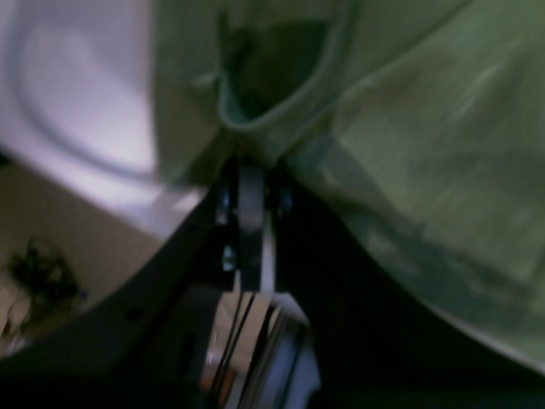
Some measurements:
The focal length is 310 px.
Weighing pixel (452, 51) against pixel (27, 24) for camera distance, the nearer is pixel (452, 51).
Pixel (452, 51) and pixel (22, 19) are 7 inches apart.
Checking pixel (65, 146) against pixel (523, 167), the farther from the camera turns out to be pixel (65, 146).
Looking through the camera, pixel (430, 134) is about 4 inches away.
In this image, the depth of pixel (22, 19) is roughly 5 inches.
